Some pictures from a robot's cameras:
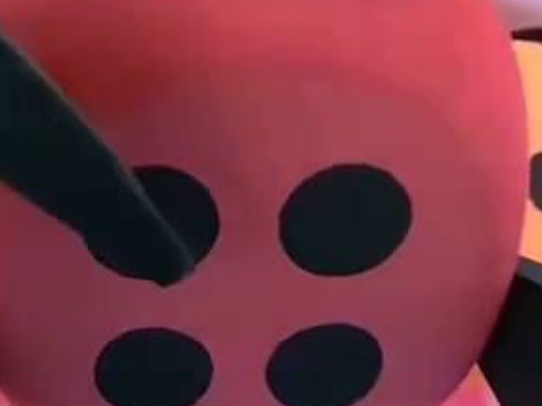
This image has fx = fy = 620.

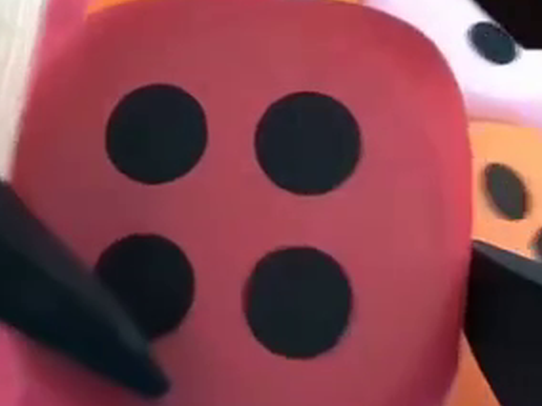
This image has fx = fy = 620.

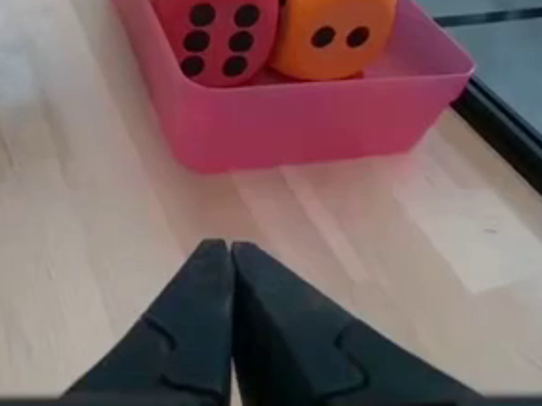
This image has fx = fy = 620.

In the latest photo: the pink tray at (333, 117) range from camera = 36 cm
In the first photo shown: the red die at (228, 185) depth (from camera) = 7 cm
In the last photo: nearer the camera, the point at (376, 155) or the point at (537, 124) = the point at (376, 155)
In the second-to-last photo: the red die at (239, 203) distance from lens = 10 cm
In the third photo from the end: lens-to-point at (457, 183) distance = 8 cm
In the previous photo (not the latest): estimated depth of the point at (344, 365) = 9 cm
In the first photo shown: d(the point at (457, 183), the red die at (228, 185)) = 3 cm
